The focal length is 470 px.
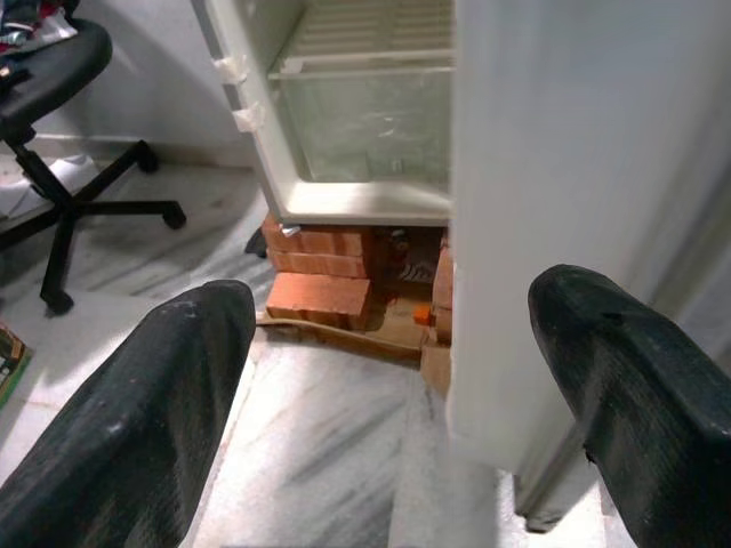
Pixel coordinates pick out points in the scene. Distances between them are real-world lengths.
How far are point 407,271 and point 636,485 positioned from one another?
95.7 centimetres

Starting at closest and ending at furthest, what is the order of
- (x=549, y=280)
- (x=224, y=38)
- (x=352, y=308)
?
1. (x=549, y=280)
2. (x=224, y=38)
3. (x=352, y=308)

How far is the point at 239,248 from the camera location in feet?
3.92

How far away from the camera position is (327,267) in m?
0.97

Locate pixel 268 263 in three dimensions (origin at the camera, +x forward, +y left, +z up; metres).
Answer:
(1.145, 0.240, 0.020)

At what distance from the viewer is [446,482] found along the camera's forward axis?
2.544 feet

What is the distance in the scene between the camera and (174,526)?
0.07 m

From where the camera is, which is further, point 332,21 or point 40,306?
point 40,306

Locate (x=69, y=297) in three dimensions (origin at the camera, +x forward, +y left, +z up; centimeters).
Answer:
(112.5, 72.4, -6.5)

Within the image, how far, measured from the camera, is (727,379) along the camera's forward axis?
0.06 metres

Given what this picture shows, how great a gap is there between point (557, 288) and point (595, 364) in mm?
19

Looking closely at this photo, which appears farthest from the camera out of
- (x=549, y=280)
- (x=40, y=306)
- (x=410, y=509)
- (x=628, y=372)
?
(x=40, y=306)

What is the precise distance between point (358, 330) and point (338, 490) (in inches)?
11.98

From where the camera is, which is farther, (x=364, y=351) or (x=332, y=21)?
(x=364, y=351)

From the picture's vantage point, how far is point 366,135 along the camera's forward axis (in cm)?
82.5

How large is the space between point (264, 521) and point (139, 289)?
0.66m

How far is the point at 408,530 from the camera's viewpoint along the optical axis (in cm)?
73.9

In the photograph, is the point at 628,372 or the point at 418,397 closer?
the point at 628,372

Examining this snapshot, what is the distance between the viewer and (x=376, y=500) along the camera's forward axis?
0.77 m

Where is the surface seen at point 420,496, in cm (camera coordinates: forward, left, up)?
(76.7, -9.1, -37.6)

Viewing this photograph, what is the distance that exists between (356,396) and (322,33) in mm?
642

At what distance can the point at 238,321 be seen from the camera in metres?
0.09

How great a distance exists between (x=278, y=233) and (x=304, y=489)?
18.75 inches
